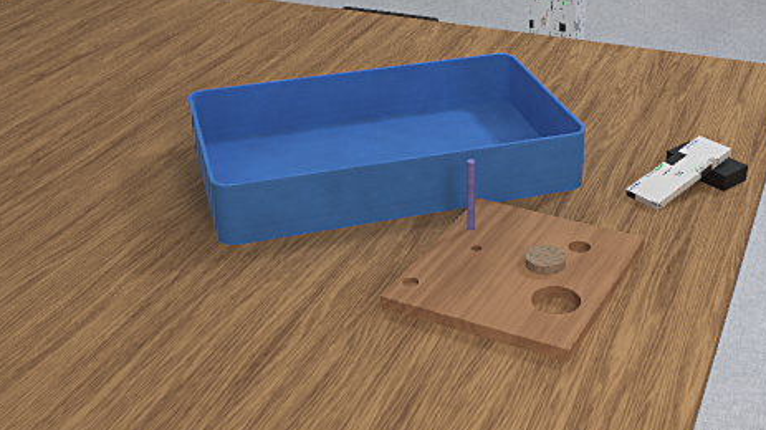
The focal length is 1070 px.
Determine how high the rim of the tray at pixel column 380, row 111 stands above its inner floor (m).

0.06

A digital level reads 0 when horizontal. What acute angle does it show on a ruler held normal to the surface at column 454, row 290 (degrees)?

90

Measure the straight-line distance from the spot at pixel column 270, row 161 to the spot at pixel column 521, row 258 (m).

0.33

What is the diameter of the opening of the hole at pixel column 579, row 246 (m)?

0.02

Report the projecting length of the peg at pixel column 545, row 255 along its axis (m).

0.01

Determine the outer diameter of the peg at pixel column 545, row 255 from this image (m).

0.04

